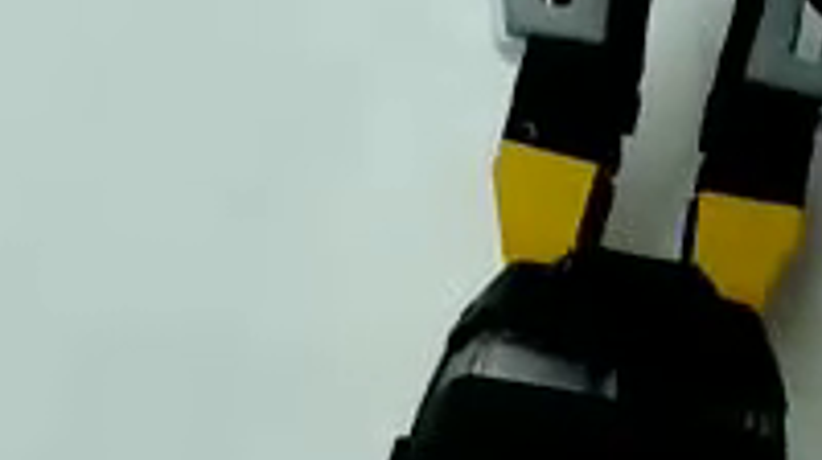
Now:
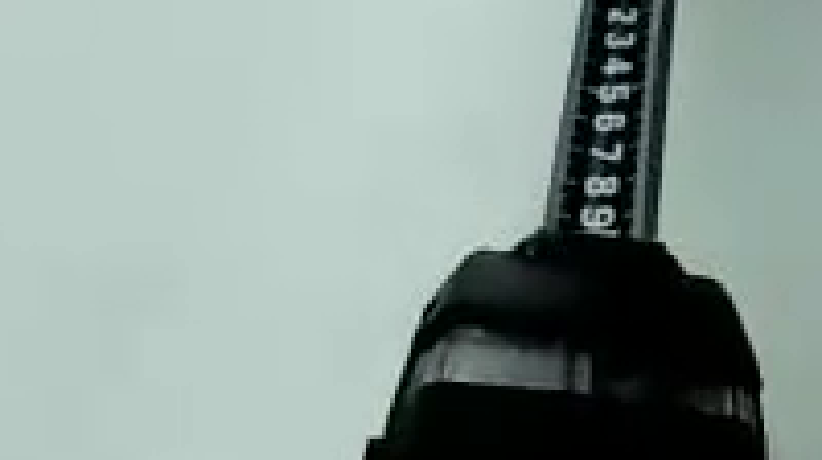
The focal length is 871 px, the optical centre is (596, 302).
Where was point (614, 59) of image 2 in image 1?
moved
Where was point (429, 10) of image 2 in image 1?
[470, 66]
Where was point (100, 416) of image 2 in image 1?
[132, 416]
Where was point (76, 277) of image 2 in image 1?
[117, 286]
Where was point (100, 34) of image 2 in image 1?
[153, 69]
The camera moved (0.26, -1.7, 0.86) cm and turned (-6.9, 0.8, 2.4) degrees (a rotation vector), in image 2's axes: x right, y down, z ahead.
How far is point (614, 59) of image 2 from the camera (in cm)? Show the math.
In image 1: it moved, so can't triangulate
Depth by eye ≈ 23.4 cm
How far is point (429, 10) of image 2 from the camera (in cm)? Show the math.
In image 1: (470, 66)
Lens distortion: too large to triangulate
Depth by eye ≈ 24.4 cm
